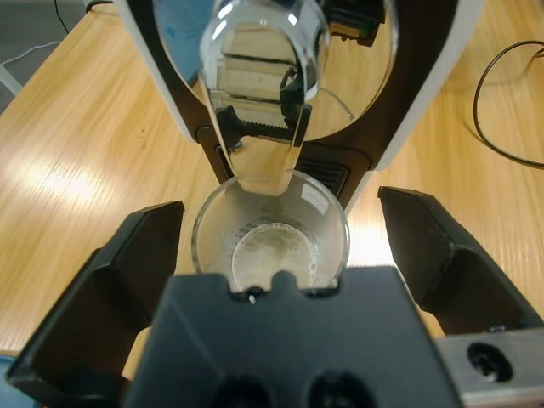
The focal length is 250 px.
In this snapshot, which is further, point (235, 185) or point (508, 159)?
point (508, 159)

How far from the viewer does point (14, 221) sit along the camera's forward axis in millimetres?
232

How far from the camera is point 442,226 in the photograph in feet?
0.265

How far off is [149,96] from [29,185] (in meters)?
0.155

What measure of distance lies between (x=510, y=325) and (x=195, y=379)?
0.072m

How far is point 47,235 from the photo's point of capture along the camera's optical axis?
0.227m

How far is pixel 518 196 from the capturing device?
9.47 inches

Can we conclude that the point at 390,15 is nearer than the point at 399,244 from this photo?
Yes

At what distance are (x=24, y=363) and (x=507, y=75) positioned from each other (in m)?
0.481

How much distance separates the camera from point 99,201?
240 mm

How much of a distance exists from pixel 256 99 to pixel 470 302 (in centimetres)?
8.4

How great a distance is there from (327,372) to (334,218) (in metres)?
0.085

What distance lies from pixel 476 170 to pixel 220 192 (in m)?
0.266

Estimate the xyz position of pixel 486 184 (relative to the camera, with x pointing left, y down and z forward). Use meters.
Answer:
(-0.205, -0.035, 0.246)

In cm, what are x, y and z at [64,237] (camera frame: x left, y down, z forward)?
(19.3, 1.6, 22.6)

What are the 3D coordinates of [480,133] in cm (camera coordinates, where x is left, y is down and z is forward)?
(-21.7, -9.3, 26.6)

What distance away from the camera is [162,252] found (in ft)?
0.328

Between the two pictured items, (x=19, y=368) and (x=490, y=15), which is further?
(x=490, y=15)

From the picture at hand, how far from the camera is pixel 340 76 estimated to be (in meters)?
0.076

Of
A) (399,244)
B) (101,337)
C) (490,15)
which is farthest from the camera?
(490,15)

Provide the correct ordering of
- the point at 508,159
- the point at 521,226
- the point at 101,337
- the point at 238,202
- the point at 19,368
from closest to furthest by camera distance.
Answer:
the point at 19,368 < the point at 101,337 < the point at 238,202 < the point at 521,226 < the point at 508,159

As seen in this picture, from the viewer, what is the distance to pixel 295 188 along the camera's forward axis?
4.98 inches

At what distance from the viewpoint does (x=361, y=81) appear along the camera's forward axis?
78 millimetres
